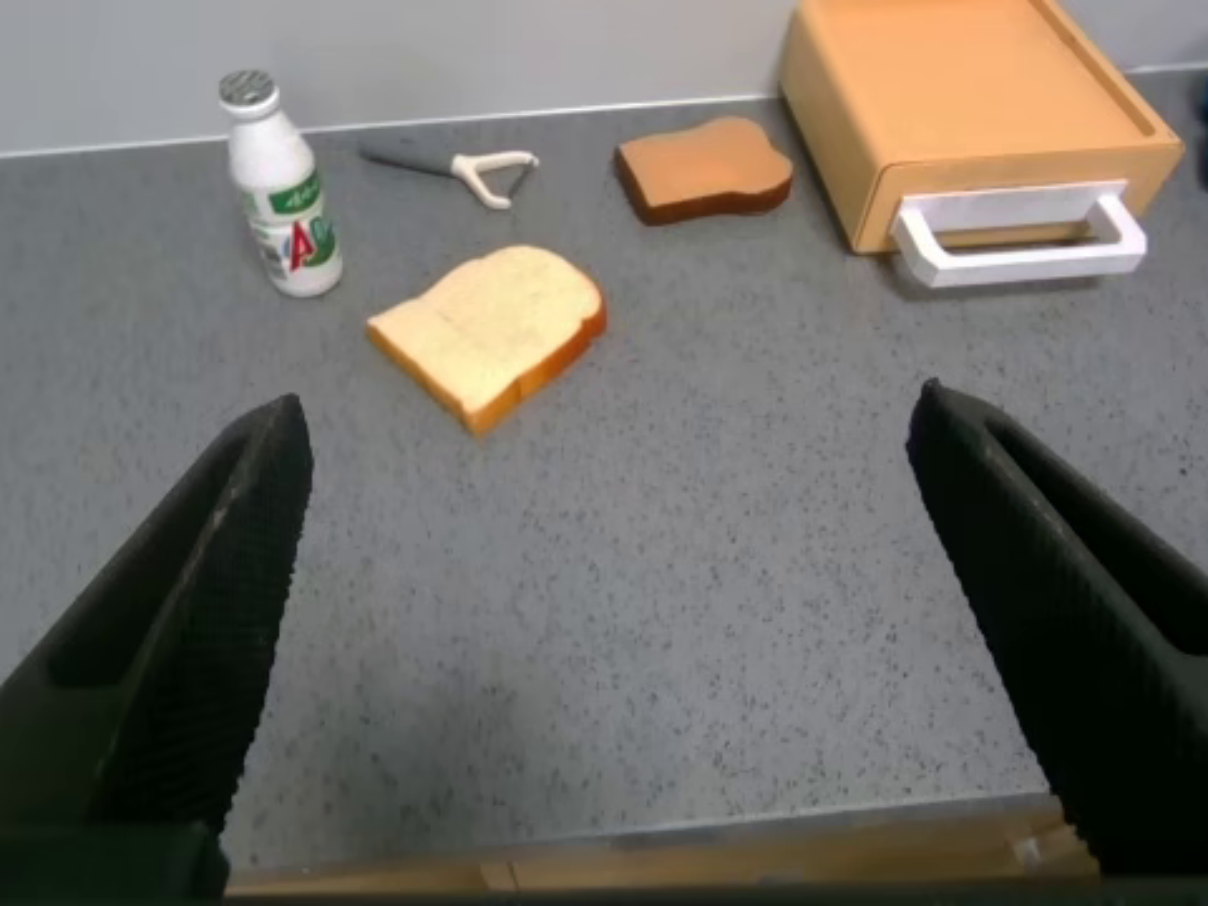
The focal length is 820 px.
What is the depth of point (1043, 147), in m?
0.509
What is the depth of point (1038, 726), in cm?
9.1
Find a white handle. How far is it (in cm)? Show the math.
Pixel: (1090, 202)
Edges: (900, 244), (1136, 225)
Size in the image = √((1136 − 900)² + (244 − 225)²) = 237 px
True size ≈ 15.3 cm
Depth = focal length × true size ÷ size in the image = 820 × 15.3 ÷ 237 = 52.9 cm
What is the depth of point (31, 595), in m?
0.436
